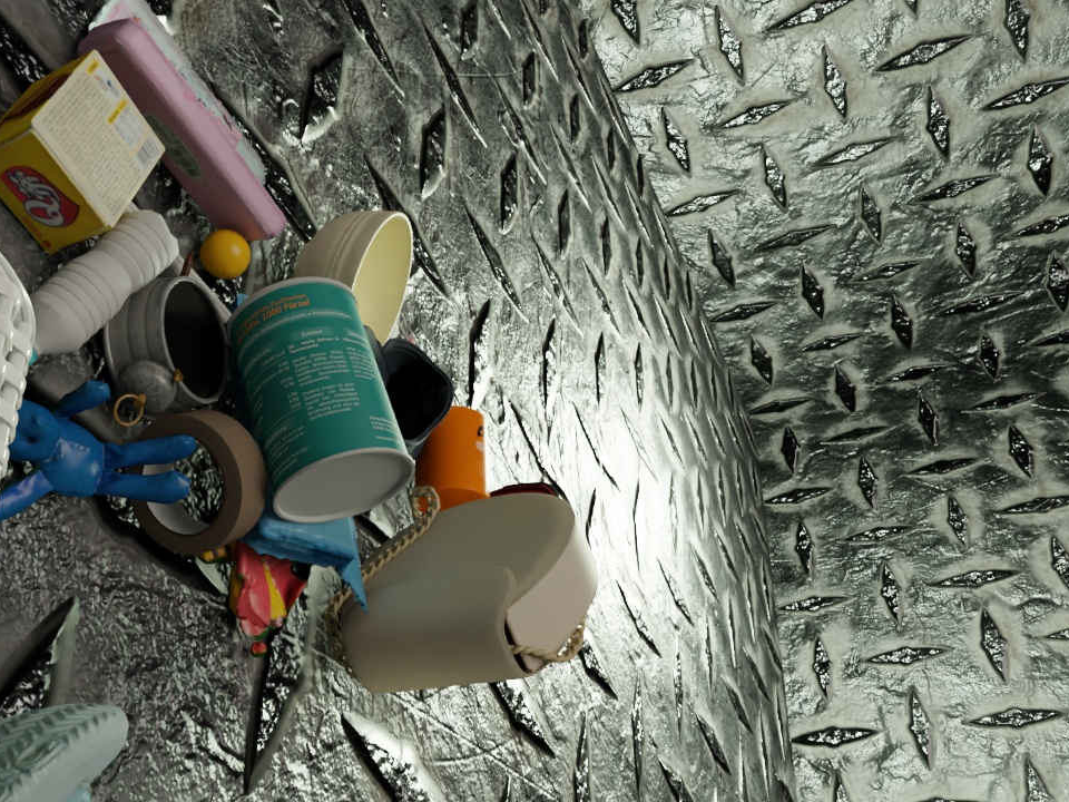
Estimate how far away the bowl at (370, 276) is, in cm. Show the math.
Opposite edges: (304, 245), (398, 316)
True size ≈ 10.8 cm
Size in the image = √((398 - 304)² + (316 - 245)²) = 118 px
Focal length ≈ 1020 px
Distance from the camera = focal length · true size / size in the image = 1020 · 10.8 / 118 = 93.4 cm
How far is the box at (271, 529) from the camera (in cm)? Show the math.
Opposite edges: (233, 363), (363, 607)
True size ≈ 22.3 cm
Size in the image = √((363 - 233)² + (607 - 363)²) = 276 px
Distance from the camera = focal length · true size / size in the image = 1020 · 22.3 / 276 = 82.4 cm
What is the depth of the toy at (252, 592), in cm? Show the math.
Opposite edges: (203, 552), (264, 654)
True size ≈ 8.8 cm
Size in the image = √((264 - 203)² + (654 - 552)²) = 119 px
Distance from the camera = focal length · true size / size in the image = 1020 · 8.8 / 119 = 75.4 cm
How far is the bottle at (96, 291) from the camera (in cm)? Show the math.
Opposite edges: (35, 351), (168, 227)
True size ≈ 11.7 cm
Size in the image = √((168 - 35)² + (351 - 227)²) = 182 px
Distance from the camera = focal length · true size / size in the image = 1020 · 11.7 / 182 = 65.6 cm
